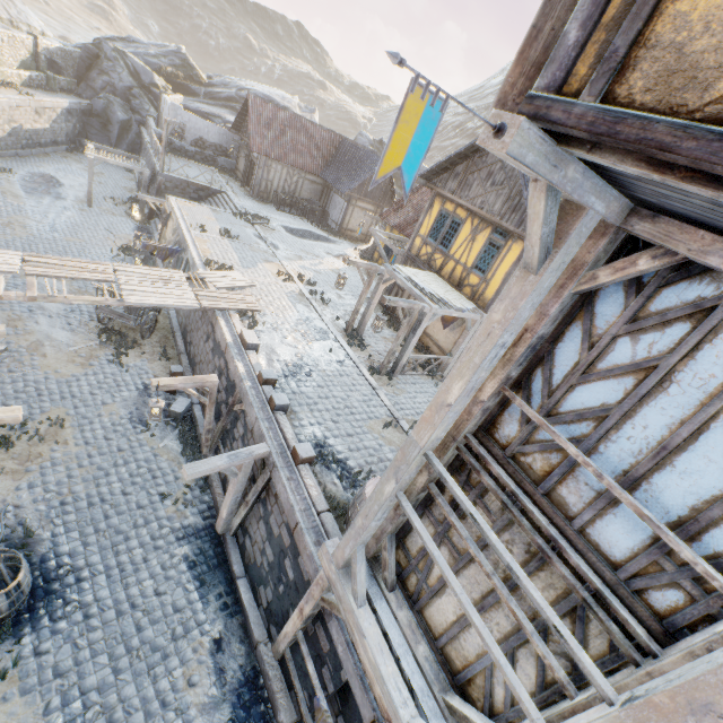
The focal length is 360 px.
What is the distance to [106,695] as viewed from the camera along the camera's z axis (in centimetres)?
646

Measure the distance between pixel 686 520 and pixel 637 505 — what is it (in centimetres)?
39

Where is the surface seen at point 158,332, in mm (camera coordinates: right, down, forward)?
(-8581, -1219, 15297)

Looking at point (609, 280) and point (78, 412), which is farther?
point (78, 412)

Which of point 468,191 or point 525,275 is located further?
point 468,191

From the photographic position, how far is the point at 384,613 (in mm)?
5418

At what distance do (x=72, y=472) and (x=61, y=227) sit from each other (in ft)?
53.0

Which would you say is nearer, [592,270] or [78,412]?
[592,270]

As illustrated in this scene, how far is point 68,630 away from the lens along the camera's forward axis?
23.0ft

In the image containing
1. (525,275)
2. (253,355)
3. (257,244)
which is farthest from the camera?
(257,244)

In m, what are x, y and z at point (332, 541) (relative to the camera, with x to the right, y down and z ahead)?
(-0.47, 2.97, 5.96)

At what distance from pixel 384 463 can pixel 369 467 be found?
50 centimetres

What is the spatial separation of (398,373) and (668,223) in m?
10.5

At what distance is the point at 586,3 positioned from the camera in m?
2.00

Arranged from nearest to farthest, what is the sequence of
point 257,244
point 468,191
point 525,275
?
point 525,275
point 468,191
point 257,244

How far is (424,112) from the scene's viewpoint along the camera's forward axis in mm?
1857

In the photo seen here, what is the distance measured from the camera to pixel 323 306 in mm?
15891

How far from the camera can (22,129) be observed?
24078 millimetres

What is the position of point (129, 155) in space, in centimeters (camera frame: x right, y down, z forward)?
(-1526, -1355, 2377)

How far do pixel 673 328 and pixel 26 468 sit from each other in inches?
511

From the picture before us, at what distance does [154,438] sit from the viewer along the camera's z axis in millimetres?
11164

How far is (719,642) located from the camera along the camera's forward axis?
2662mm

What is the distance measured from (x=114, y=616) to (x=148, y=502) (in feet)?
8.81
